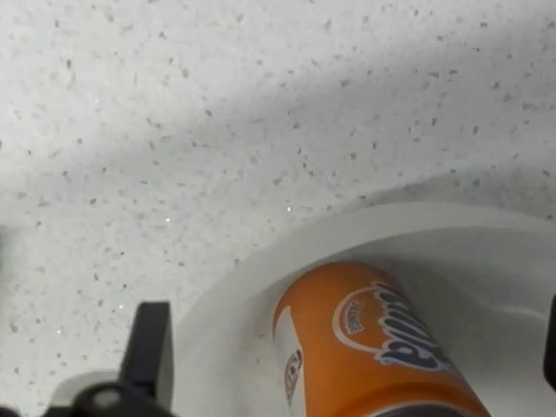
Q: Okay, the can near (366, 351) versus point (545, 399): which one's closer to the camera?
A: The can near (366, 351)
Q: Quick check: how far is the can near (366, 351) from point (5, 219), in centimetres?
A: About 14.7 centimetres
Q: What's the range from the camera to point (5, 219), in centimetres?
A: About 26.1 centimetres
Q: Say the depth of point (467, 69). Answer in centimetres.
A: About 26.6 centimetres
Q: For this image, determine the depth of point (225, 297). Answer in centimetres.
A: About 26.4 centimetres
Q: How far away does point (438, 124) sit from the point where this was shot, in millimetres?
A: About 271 millimetres
